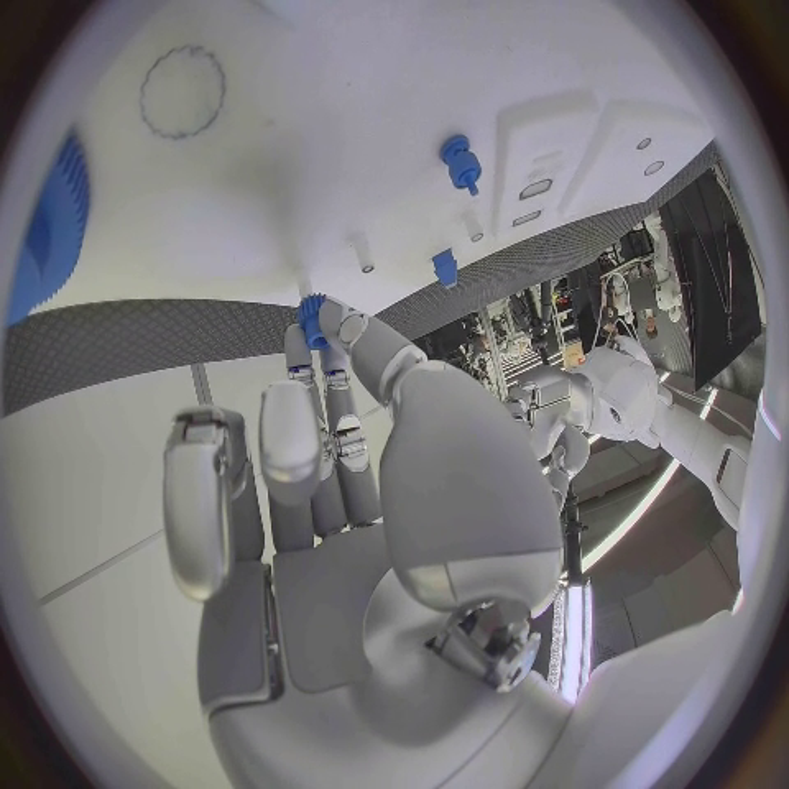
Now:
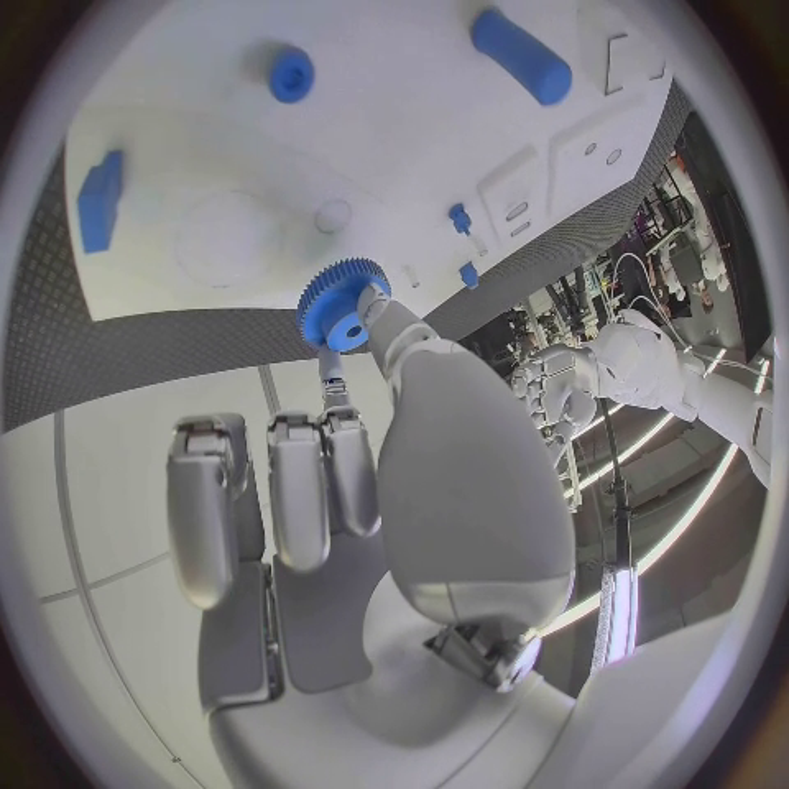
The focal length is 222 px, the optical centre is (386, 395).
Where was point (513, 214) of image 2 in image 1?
[530, 192]
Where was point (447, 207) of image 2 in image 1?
[444, 137]
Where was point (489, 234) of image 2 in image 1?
[488, 210]
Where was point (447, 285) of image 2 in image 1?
[412, 276]
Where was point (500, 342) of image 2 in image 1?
[453, 343]
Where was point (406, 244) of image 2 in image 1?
[359, 189]
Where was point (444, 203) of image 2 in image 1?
[441, 123]
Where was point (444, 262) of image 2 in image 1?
[415, 240]
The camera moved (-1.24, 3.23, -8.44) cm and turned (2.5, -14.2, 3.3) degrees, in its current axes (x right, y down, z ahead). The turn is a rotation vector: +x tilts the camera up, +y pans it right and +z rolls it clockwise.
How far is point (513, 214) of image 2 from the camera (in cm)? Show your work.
Same point in image 1: (530, 192)
Lens distortion: too large to triangulate
Estimated depth ≈ 16.5 cm
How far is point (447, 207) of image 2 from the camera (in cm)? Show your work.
Same point in image 1: (444, 137)
Lens distortion: too large to triangulate
Estimated depth ≈ 14.9 cm
